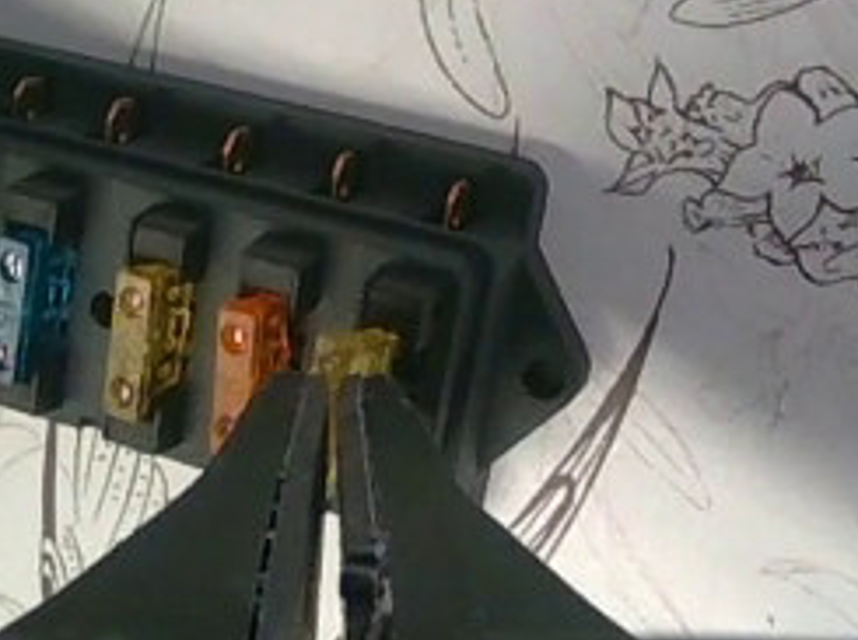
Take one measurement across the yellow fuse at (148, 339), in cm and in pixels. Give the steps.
Real span ≈ 2.0 cm
Edges: (141, 422), (156, 265)
Span in the image = √((156 - 141)² + (422 - 265)²) = 158 px
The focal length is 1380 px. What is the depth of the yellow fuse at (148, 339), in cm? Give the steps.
Depth = focal length × real span / span in the image = 1380 × 2.0 / 158 = 17.5 cm
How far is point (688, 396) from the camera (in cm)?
18.0
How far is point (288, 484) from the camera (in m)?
0.11
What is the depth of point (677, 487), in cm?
18.3
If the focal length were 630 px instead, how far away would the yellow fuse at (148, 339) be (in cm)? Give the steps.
Depth = focal length × real span / span in the image = 630 × 2.0 / 158 = 8.0 cm
